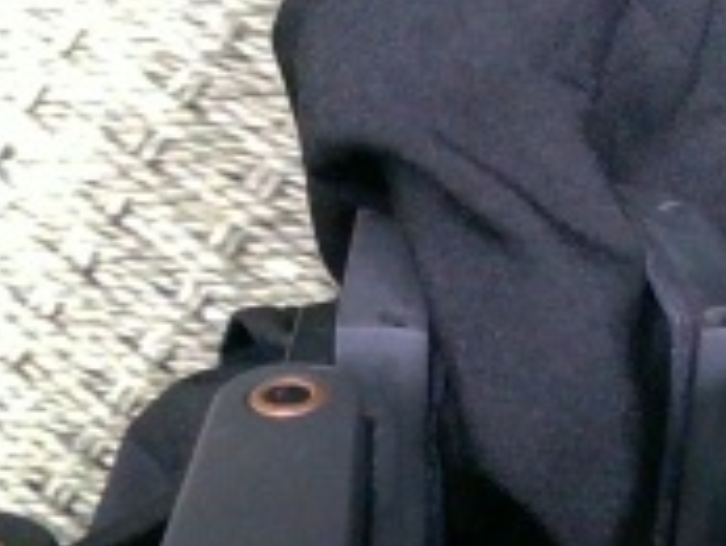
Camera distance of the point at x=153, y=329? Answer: Around 0.184 meters.
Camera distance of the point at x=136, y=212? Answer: Around 0.182 meters.
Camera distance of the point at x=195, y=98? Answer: Around 0.180 meters.
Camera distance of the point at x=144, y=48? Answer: Around 0.180 meters.
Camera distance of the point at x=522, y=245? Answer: Around 0.092 meters.
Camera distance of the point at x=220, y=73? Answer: Around 0.179 meters.
